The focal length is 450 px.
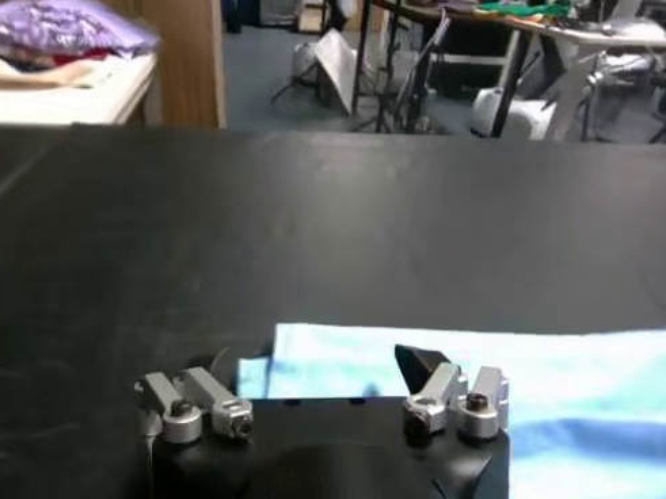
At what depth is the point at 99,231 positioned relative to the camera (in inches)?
13.35

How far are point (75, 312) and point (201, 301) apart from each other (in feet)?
0.255

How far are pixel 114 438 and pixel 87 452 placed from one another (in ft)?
0.041

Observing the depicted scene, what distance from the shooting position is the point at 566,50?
8.559 ft

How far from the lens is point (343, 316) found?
0.295 meters

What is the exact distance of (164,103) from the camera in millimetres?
1046

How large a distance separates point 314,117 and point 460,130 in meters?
0.984

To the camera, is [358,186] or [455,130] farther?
[455,130]

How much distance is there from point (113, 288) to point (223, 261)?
0.078 m

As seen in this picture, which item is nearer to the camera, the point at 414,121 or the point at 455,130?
the point at 414,121

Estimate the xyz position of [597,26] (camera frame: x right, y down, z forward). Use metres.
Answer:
(0.895, -0.757, 1.578)

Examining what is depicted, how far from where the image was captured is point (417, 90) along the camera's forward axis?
7.183 feet

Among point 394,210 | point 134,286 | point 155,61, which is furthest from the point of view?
point 155,61

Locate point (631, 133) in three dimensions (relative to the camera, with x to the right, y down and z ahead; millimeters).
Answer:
(1997, -778, 3138)

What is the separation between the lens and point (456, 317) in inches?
12.09

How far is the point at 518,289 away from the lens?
0.341 metres

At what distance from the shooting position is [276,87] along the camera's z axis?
354.2 centimetres

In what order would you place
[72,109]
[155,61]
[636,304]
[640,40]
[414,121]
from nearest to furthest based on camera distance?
[636,304] < [72,109] < [155,61] < [640,40] < [414,121]

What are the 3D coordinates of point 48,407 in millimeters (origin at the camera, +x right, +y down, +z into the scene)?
(-143, 79, 211)

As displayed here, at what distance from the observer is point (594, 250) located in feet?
1.307

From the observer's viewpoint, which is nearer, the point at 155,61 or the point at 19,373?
the point at 19,373

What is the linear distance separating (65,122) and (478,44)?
387.1cm

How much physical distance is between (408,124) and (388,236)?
203.4 centimetres
